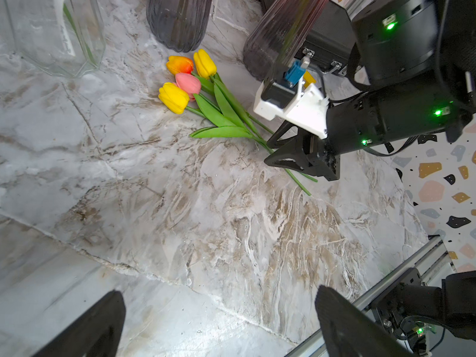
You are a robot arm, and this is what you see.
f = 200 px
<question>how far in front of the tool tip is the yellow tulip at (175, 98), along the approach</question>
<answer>Measured along the approach axis, the fingertips are short of the yellow tulip at (175, 98) by 25.6 cm.</answer>
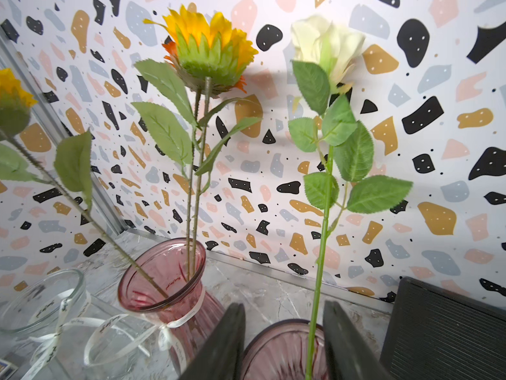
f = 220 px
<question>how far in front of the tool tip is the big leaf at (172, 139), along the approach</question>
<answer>Measured along the approach axis, the fingertips are short of the big leaf at (172, 139) by 22.0 cm.</answer>
